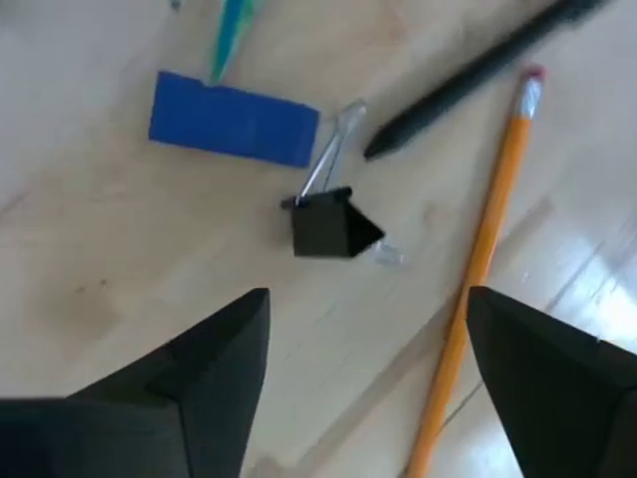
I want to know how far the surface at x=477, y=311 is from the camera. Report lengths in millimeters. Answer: 101 mm
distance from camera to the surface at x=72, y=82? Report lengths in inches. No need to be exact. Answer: 5 in
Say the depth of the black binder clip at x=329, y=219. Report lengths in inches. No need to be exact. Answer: 5 in
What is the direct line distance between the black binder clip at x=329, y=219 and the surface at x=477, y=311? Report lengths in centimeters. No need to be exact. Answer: 5 cm
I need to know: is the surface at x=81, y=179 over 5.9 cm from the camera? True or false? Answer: True
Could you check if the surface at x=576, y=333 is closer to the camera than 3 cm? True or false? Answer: False
